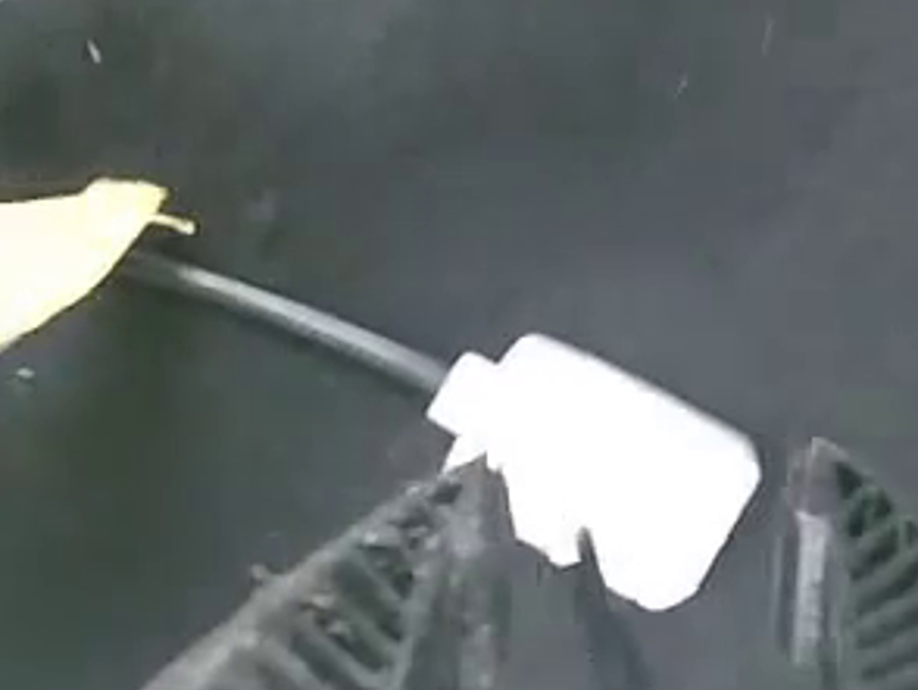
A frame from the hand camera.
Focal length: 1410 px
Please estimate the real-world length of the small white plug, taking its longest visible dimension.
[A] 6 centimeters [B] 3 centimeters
A
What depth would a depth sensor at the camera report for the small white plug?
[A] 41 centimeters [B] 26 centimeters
B
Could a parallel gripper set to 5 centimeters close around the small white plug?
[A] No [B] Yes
B
